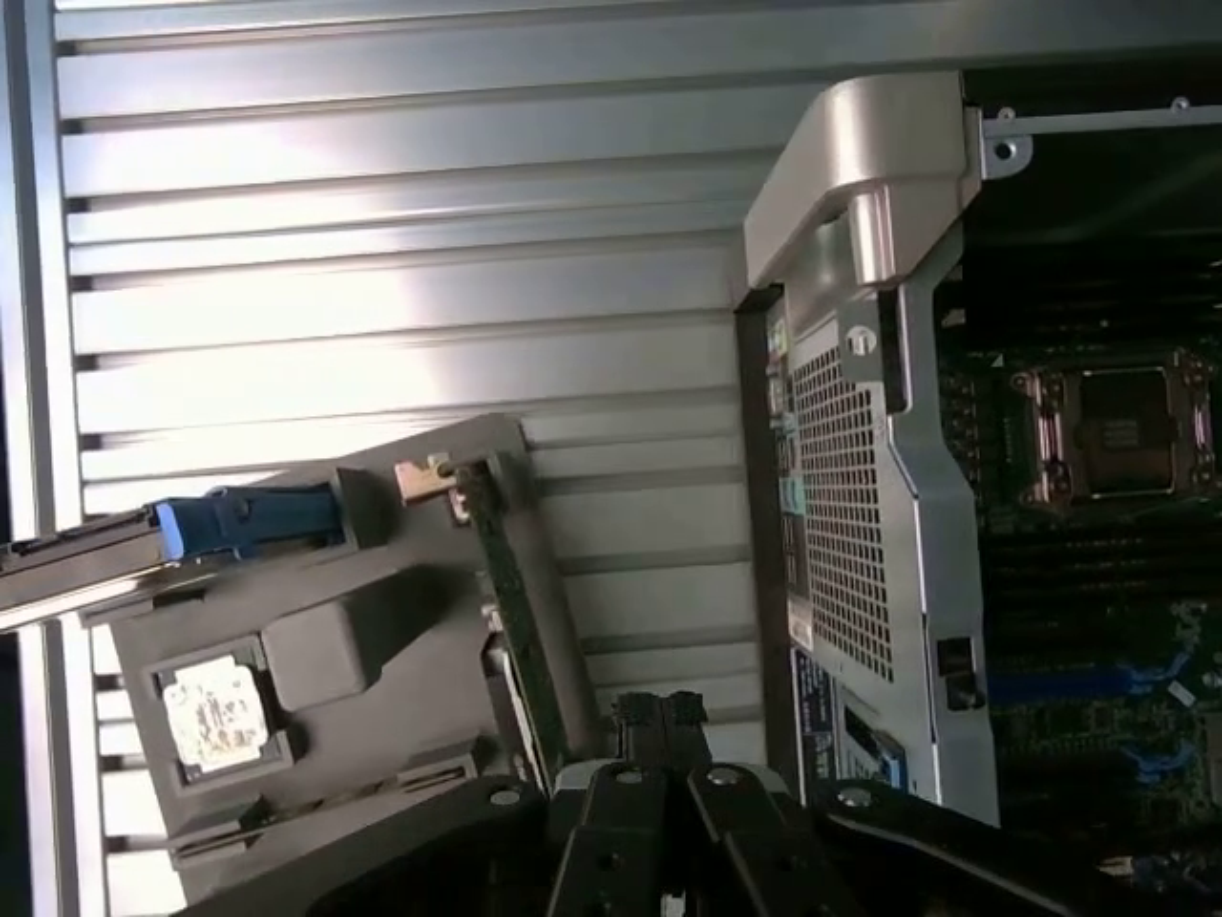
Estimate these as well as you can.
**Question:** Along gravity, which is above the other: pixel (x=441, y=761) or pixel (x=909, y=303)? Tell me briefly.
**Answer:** It's pixel (x=909, y=303).

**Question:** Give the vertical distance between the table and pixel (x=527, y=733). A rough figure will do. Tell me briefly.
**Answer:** It's 8 centimeters up.

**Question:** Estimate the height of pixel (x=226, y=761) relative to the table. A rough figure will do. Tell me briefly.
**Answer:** Its height is 2 centimeters.

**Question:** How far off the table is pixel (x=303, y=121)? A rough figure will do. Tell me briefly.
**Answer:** It's 0 centimeters up.

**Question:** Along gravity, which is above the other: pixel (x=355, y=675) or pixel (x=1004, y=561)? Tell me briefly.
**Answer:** It's pixel (x=355, y=675).

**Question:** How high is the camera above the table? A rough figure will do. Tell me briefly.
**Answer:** The camera is at 37 centimeters.

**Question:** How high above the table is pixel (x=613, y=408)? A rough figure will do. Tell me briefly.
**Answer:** Its height is 0 centimeters.

